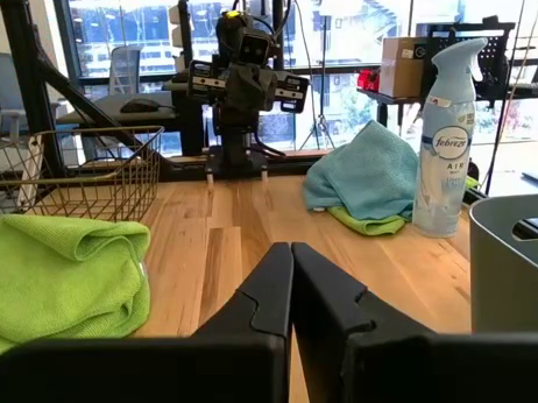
Which way should the bottle near (444,136) slide to get farther from the centre of the photo, left or right?
Right
After a pan to centre the folded green towel near (43,280) that goes twice as far as needed, on which side of centre does the folded green towel near (43,280) end up, right or left?
Right
Is the horizontal gap from the folded green towel near (43,280) to the right edge bigger than half the image width?
Yes
